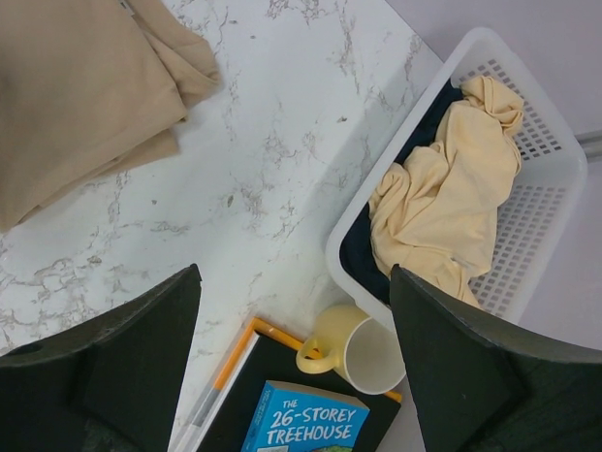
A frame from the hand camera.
Where along the depth axis is the point at (392, 4), counting from the camera?
A. 10 inches
B. 6 inches
C. 20 inches
C
I'm trying to tell which is farther from the camera, the point at (436, 133) or the point at (476, 393).
A. the point at (476, 393)
B. the point at (436, 133)
B
The point at (502, 367) — depth?
A. 3 inches
B. 6 inches
A
Need depth of the point at (113, 16) from the camera.
A. 15 inches
B. 29 inches
A
i need the depth for the point at (16, 217)
A. 25 inches
B. 46 inches
C. 13 inches
D. 7 inches
C
